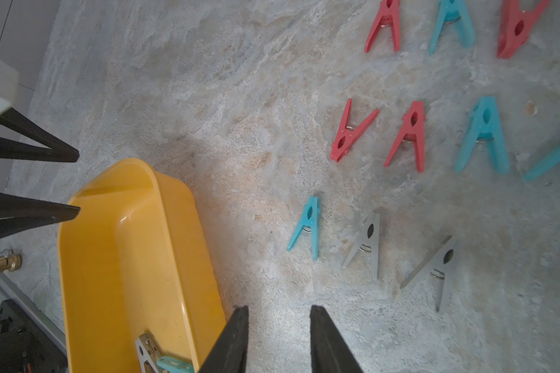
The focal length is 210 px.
**Would the teal clothespin near (x=484, y=130) mostly fit inside a crop of the image's left half?**
no

**Drag the teal clothespin near (x=484, y=130) horizontally toward the nearest side edge of the frame. Which of its sides is at the front, right or left?**
right

